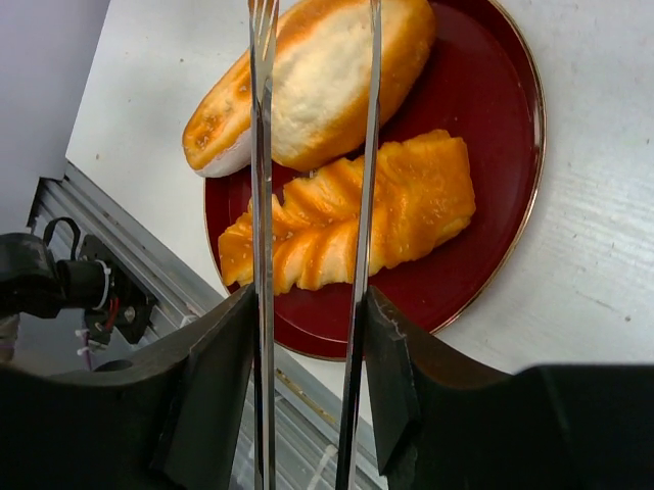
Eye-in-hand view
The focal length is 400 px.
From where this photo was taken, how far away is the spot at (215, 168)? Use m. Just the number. 0.359
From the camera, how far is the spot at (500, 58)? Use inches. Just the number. 10.5
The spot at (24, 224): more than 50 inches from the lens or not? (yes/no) no
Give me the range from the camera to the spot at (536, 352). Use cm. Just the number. 24.3
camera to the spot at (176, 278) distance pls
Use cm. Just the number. 47.2
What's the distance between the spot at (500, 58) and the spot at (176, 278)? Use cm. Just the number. 39.4
